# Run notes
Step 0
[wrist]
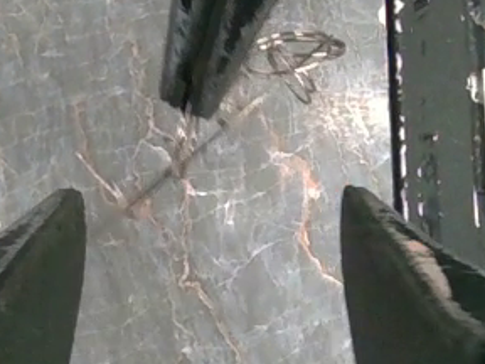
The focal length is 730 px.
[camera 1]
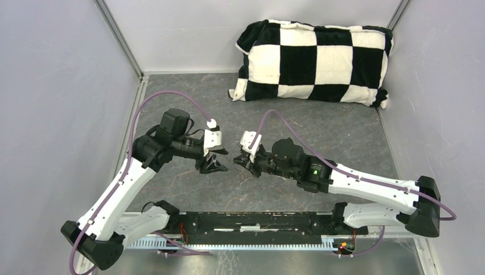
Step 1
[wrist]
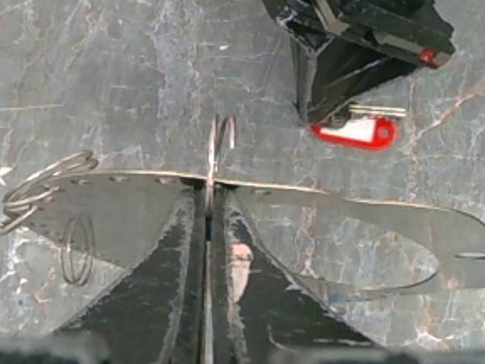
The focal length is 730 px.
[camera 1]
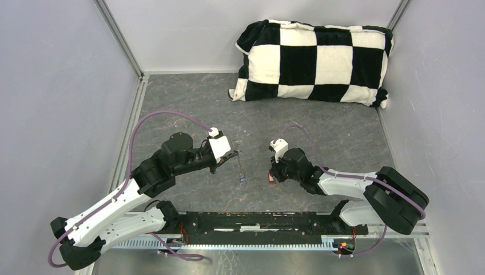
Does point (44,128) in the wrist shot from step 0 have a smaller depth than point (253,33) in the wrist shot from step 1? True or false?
true
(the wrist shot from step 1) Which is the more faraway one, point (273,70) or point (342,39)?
point (273,70)
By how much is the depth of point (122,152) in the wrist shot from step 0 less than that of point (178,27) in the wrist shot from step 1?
7.0 cm
